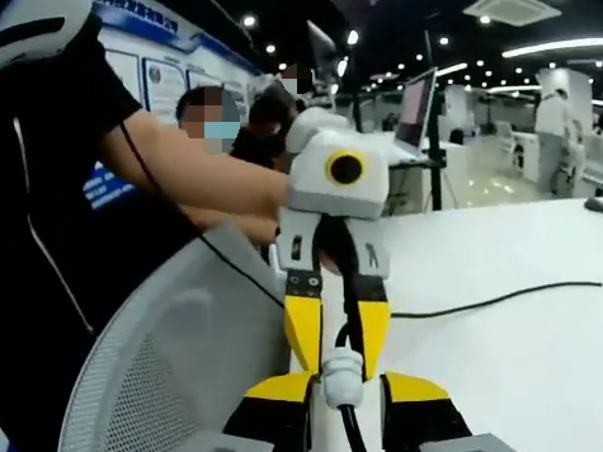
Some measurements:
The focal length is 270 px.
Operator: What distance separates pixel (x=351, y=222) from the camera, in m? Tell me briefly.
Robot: About 0.21 meters from the camera.
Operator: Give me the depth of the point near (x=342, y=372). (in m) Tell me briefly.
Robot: The point near (x=342, y=372) sits about 0.11 meters away.
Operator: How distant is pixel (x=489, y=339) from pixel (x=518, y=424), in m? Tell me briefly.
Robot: It's about 0.13 meters.
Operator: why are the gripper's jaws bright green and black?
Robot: they're not green, the jaws are yellow and black.
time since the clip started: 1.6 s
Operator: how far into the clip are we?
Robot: 1.6 s
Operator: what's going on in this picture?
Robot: a person in a dark top is reaching a hand to a white handheld gripper device over a table, with other people and a laptop in a bright office-like room behind.
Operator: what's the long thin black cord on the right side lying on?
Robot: the white table
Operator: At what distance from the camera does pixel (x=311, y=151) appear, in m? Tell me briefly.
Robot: That's 0.19 meters.
